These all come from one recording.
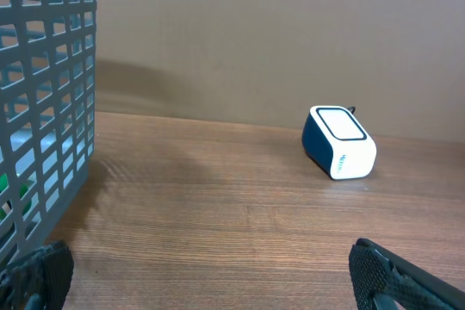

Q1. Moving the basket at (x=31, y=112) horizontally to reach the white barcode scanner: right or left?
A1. right

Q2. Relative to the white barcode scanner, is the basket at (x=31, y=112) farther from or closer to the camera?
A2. closer

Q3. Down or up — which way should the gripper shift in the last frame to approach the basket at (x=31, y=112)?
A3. up

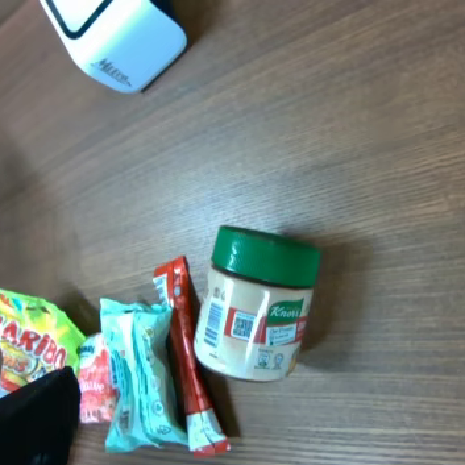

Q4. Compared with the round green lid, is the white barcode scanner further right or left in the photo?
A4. left

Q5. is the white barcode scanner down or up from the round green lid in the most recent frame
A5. up

